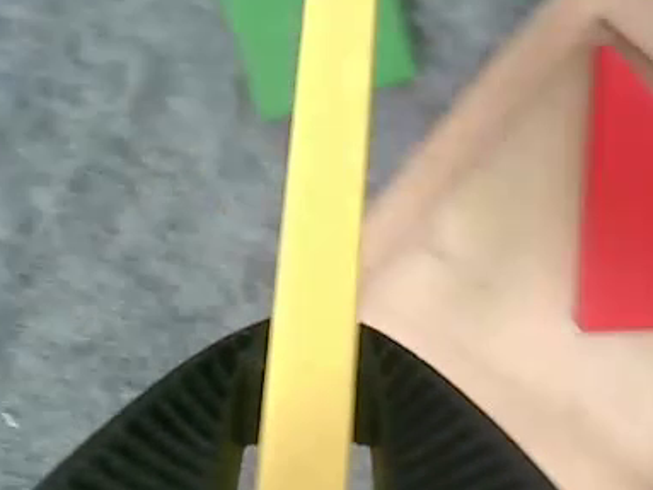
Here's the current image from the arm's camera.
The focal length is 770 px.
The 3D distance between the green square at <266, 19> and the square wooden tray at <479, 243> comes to 76 mm.
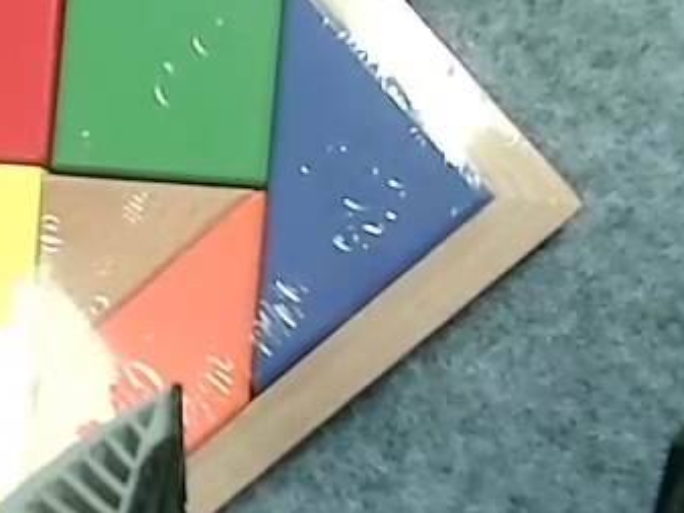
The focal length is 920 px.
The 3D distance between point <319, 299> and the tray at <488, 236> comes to 35 mm.
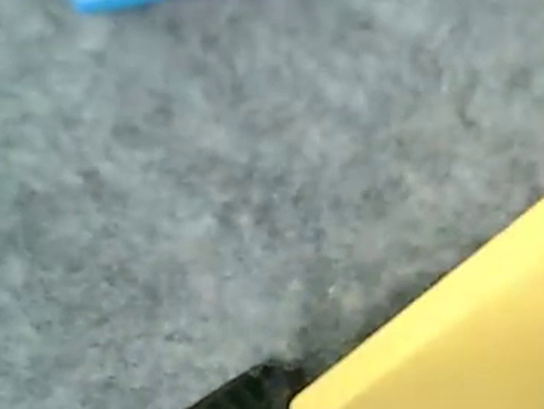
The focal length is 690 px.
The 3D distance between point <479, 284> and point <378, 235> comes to 19 mm.
